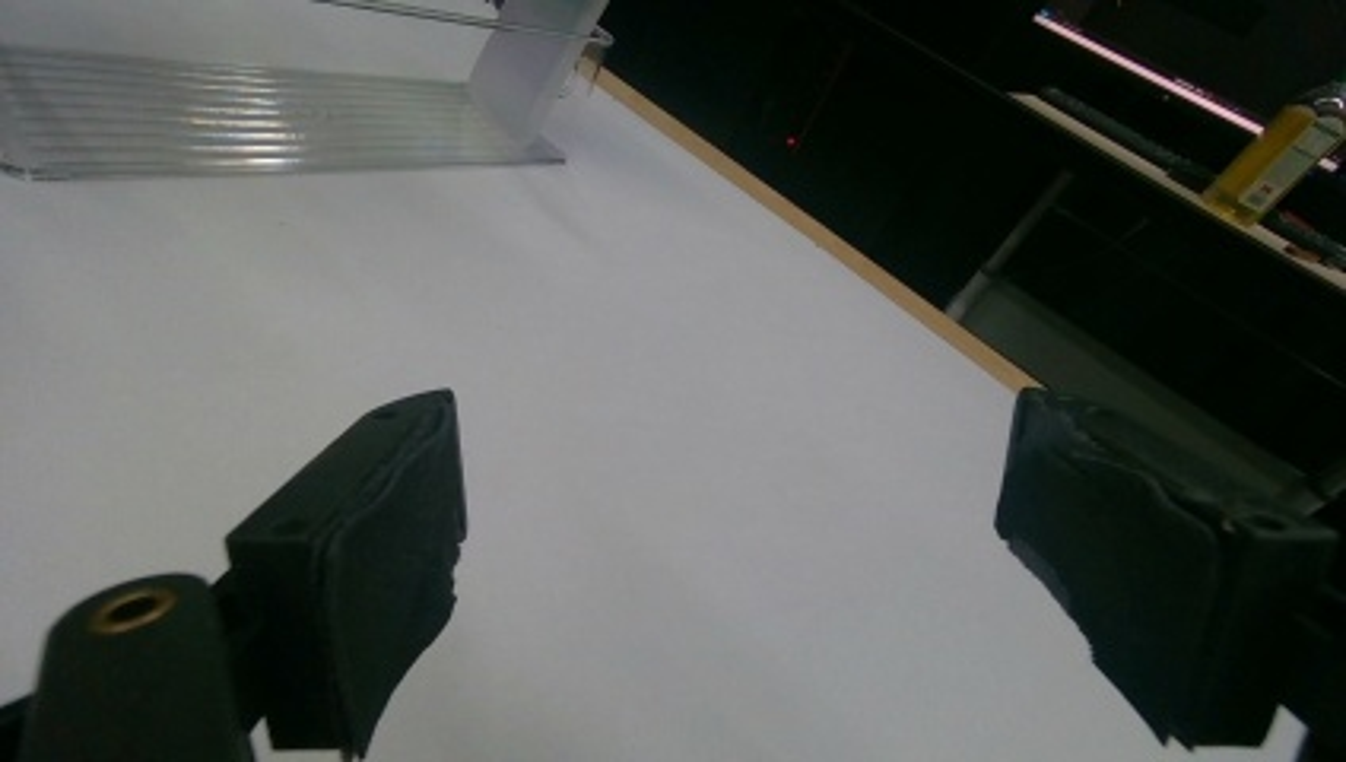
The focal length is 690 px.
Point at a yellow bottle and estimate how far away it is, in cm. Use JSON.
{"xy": [1271, 157], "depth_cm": 98.1}
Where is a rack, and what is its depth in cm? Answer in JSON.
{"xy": [239, 109], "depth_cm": 30.6}
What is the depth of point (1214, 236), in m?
0.93
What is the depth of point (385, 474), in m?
0.07
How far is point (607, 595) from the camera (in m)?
0.20
